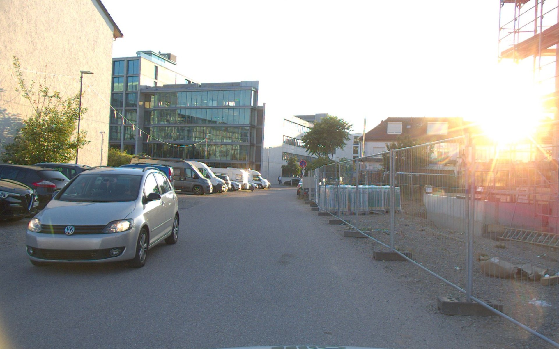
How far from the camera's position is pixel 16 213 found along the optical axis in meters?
11.8

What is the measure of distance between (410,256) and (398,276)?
3.95 ft

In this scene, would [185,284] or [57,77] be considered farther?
[57,77]

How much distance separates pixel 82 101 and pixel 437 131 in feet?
130

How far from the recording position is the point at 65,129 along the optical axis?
23.1 m

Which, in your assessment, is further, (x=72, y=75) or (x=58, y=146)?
(x=72, y=75)

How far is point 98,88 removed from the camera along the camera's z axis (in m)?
28.7

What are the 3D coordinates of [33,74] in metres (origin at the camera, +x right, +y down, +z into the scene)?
(-12.58, -4.64, 23.60)

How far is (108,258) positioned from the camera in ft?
23.5

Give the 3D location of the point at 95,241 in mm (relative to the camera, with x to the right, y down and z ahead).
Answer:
(-2875, 1011, 7149)

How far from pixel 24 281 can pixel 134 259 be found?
160 cm

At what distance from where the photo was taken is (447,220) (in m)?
19.9

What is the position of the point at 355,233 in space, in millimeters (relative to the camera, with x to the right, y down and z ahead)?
(1855, 1531, 12210)

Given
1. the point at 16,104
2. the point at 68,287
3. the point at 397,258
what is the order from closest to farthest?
the point at 68,287 → the point at 397,258 → the point at 16,104

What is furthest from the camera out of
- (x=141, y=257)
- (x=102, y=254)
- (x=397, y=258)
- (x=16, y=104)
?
(x=16, y=104)

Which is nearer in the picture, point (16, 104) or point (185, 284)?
point (185, 284)

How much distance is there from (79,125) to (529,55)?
23.0 meters

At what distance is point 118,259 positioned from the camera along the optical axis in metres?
7.34

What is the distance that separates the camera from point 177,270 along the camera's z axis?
7378mm

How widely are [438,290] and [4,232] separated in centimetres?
976

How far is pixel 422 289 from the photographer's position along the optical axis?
6.52 metres

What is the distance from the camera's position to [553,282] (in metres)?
6.84

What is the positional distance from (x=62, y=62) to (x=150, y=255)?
69.9ft
